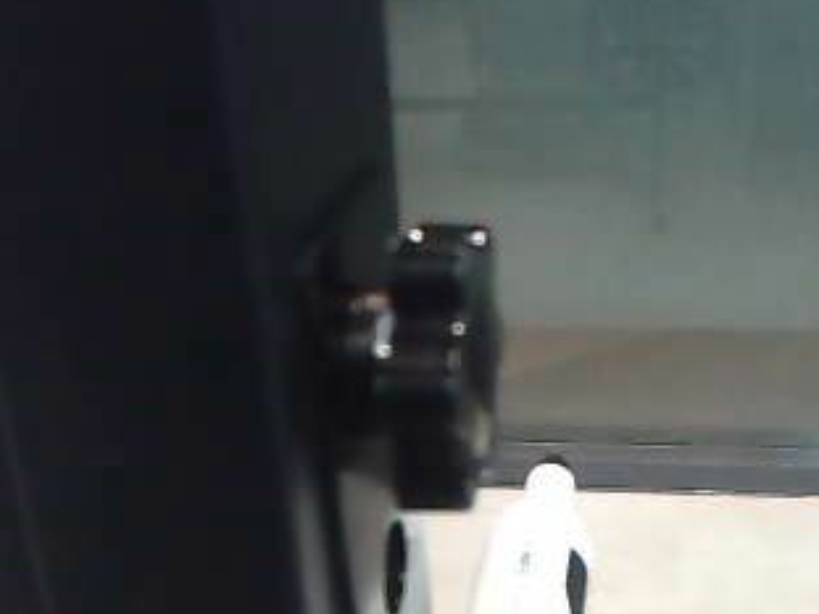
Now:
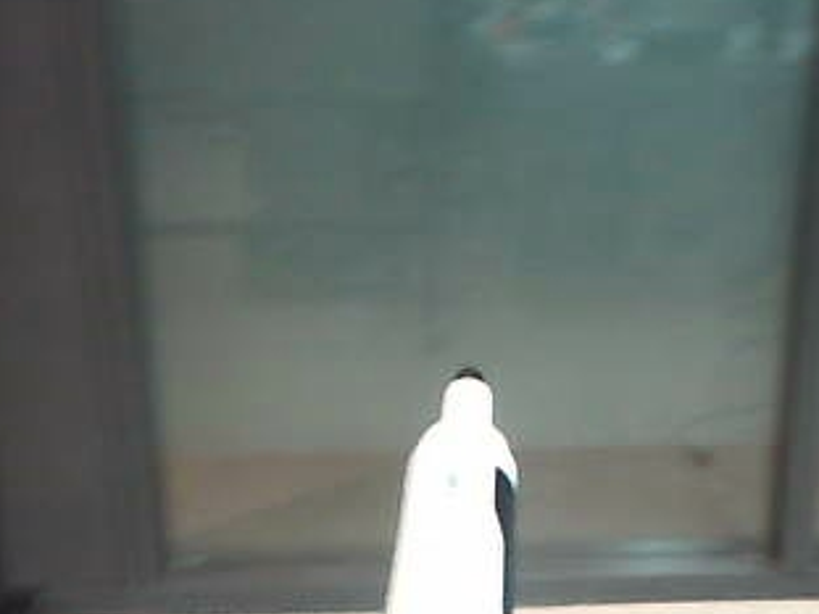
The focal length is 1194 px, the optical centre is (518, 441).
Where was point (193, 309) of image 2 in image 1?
[420, 190]
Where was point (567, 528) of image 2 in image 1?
[796, 414]
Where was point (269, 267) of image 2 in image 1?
[497, 144]
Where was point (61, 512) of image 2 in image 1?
hidden
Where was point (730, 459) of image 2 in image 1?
out of view
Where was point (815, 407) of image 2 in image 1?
out of view
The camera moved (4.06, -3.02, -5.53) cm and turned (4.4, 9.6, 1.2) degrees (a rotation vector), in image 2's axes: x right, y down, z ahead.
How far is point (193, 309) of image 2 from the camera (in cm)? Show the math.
Same point in image 1: (420, 190)
Lens distortion: small
Corrected for the turn = (420, 190) rotated by (-4.4, -9.6, -1.2) degrees = (212, 283)
Disparity in y = 283 - 309 = -26 px
Pixels from centre = 283 - 441 = -158 px
Depth = (focal length × move down - pixels from centre × move ahead) / disparity = (1194 × (-3.02) - (-158) × (-5.53)) / (-26) = (-3605.88 - 873.74) / (-26) = -4479.62 / (-26) = 172.3 cm
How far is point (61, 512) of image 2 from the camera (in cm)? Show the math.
Same point in image 1: hidden, so can't triangulate
Depth by eye ≈ 177.2 cm
